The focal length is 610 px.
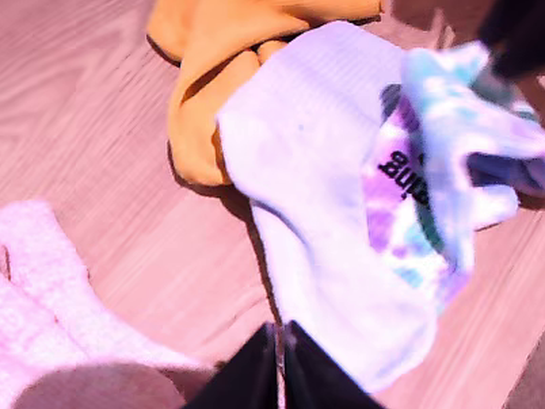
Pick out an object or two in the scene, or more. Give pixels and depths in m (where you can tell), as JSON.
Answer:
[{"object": "blue-purple tie-dye sock", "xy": [453, 146]}, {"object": "white sock", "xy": [311, 175], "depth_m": 0.280}]

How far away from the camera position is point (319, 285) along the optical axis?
26.2 centimetres

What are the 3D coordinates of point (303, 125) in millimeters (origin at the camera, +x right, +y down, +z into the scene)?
(15, -38, 295)

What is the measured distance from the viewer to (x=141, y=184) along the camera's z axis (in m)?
0.32

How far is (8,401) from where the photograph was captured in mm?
230

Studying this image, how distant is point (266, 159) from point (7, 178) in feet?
0.46

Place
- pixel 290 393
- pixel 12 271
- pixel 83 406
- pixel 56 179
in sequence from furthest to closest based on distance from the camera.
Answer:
1. pixel 56 179
2. pixel 12 271
3. pixel 83 406
4. pixel 290 393

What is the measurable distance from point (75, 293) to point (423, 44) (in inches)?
9.88

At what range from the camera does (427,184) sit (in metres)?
0.27

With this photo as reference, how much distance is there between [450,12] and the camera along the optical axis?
39.4cm

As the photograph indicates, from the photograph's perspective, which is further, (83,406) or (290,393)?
(83,406)

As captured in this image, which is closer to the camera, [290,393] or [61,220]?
[290,393]

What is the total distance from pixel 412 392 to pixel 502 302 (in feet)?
0.21

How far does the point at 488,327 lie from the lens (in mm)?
284

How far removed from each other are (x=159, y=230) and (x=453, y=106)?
0.15 m

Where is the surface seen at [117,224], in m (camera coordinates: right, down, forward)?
(-0.077, 0.010, 0.302)

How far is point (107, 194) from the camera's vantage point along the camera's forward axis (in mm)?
311

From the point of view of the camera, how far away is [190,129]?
0.29 metres
